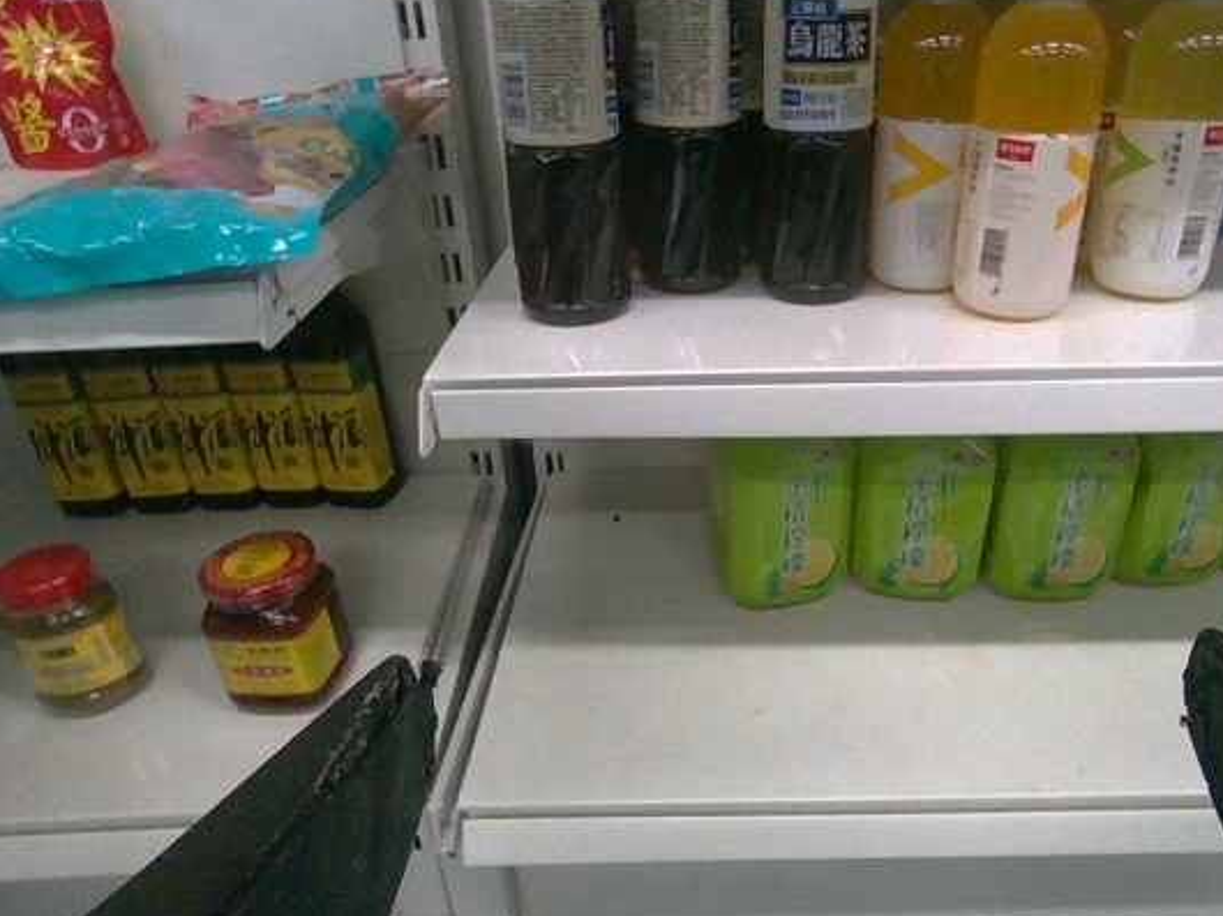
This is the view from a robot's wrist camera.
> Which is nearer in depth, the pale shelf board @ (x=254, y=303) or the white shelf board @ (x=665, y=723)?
the pale shelf board
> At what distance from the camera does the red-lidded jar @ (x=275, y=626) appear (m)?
0.602 m
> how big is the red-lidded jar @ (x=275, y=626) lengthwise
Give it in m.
0.119 m
